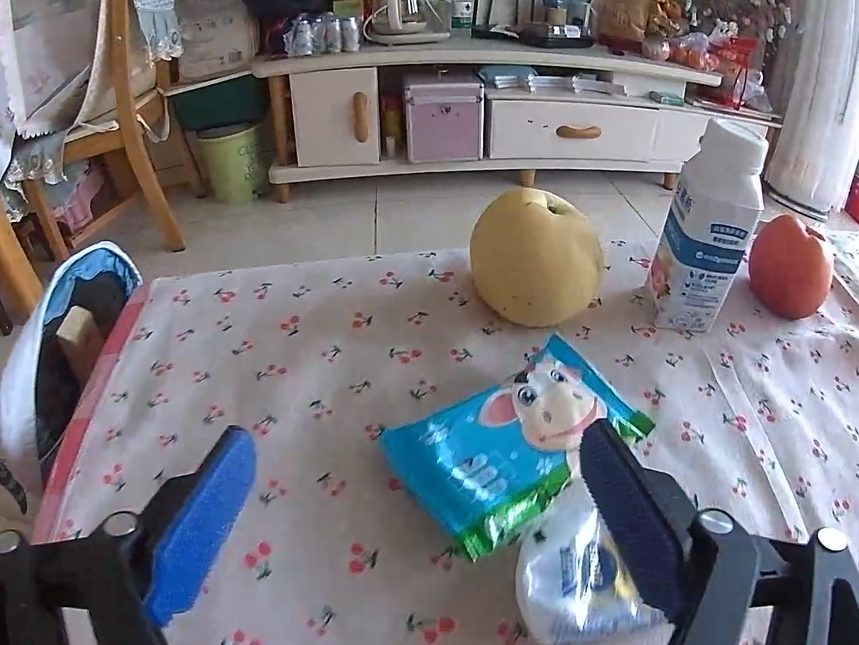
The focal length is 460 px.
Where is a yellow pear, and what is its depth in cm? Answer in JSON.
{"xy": [536, 259], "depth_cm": 23.9}
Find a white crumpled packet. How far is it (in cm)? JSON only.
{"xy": [573, 594], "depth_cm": 13.8}
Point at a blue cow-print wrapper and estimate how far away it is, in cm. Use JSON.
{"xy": [499, 445], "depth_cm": 19.1}
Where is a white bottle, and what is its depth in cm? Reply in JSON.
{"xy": [711, 237], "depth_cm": 22.2}
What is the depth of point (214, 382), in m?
0.249
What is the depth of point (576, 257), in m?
0.241
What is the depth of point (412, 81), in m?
1.143
